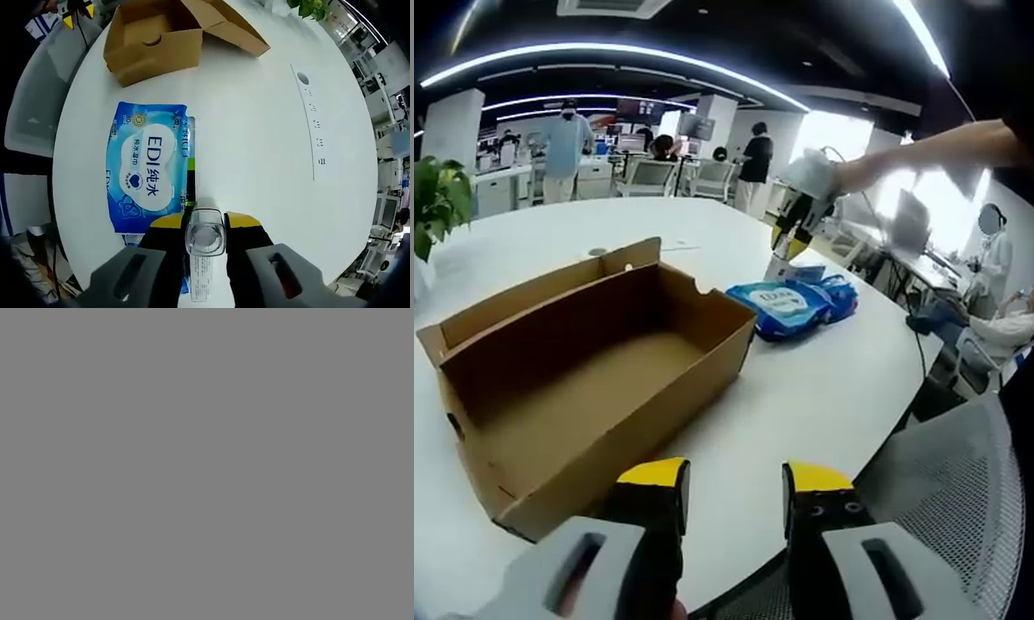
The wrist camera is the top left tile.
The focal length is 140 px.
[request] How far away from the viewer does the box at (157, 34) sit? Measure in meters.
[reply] About 0.144 m
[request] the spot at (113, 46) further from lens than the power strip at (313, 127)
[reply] No
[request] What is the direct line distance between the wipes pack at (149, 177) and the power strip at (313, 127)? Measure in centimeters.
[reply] About 33.0 cm
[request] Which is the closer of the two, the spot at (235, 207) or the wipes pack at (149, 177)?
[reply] The wipes pack at (149, 177)
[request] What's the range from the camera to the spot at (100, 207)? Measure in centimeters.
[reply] About 18.6 cm
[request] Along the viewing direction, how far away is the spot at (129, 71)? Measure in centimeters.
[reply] About 18.5 cm
